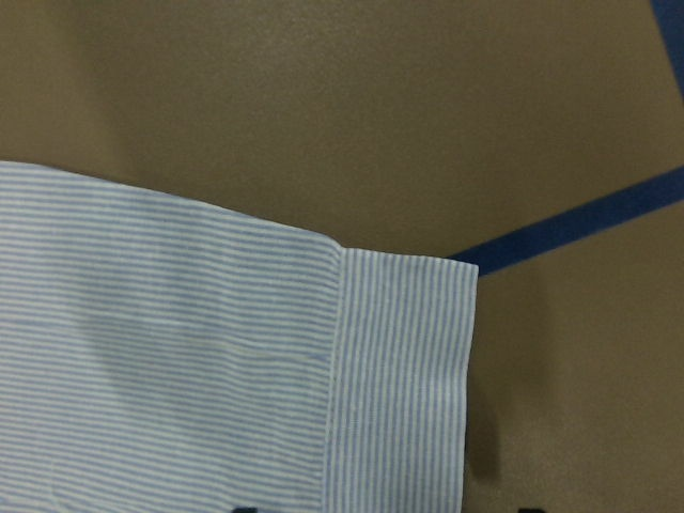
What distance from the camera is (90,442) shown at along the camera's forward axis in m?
0.170

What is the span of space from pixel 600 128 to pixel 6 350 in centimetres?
20.9

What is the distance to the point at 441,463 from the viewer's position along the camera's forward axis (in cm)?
15.9

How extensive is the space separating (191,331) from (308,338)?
3.9 cm

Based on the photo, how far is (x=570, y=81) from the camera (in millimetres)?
151

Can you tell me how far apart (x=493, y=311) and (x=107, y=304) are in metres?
0.127

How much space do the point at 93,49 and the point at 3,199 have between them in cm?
5.8

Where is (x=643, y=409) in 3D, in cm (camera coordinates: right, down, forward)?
(9.7, 5.0, 15.9)

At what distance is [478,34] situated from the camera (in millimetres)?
152

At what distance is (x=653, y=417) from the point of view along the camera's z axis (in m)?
0.159

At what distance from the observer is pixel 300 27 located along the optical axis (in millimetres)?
155

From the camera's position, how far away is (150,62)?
0.522 ft

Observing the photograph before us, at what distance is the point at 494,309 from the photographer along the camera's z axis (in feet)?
0.522

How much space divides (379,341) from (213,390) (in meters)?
0.058

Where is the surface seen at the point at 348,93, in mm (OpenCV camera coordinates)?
(2, -51, 156)

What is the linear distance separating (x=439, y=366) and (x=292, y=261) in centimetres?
5.8

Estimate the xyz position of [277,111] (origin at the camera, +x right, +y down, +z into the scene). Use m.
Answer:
(-0.021, -0.046, 0.158)

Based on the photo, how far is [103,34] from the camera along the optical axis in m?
0.159
